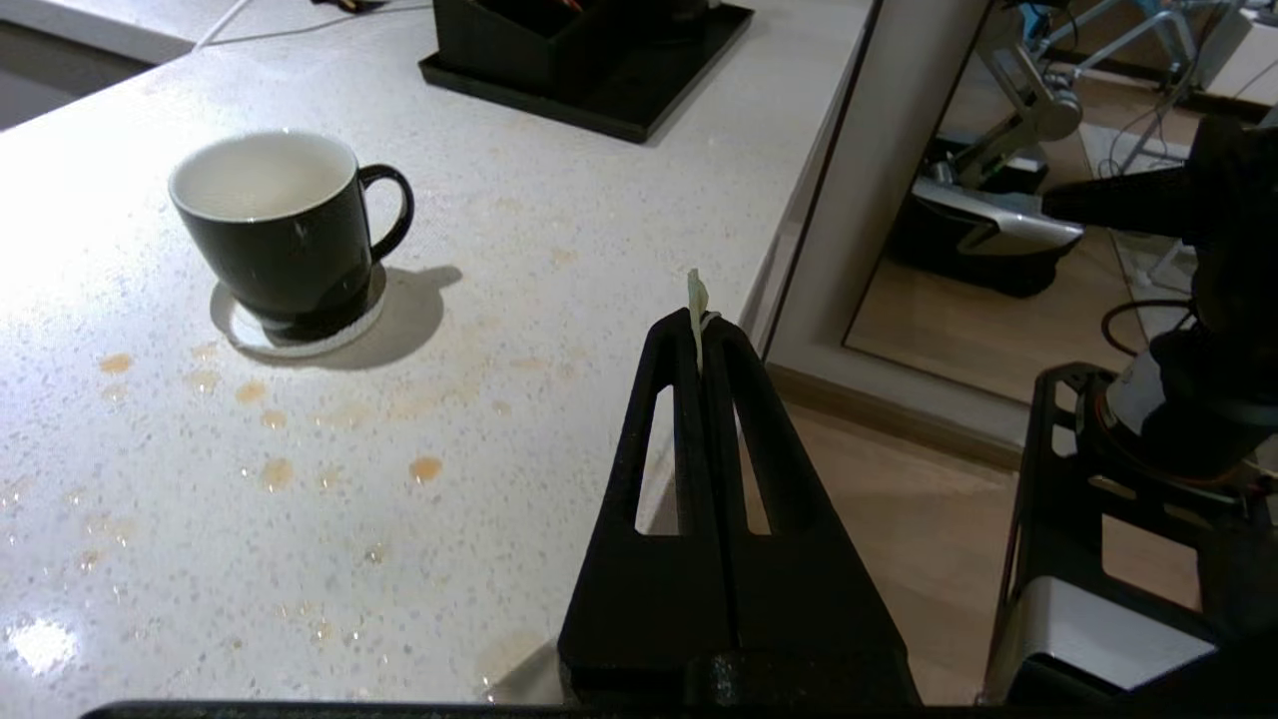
- the cup est. width: 11.2 cm
- depth of the cup: 32.2 cm
